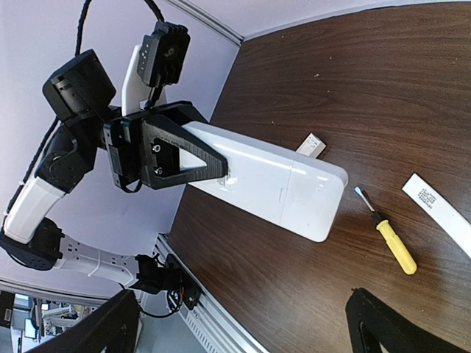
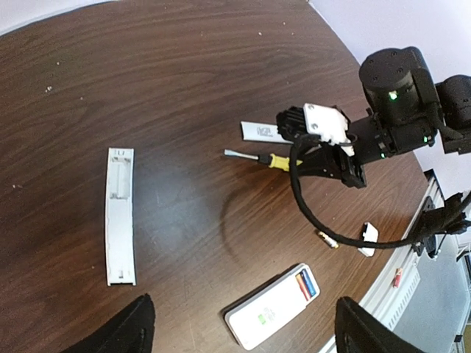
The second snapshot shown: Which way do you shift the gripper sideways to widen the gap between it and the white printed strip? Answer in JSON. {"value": "right"}
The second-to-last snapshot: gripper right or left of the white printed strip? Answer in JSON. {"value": "left"}
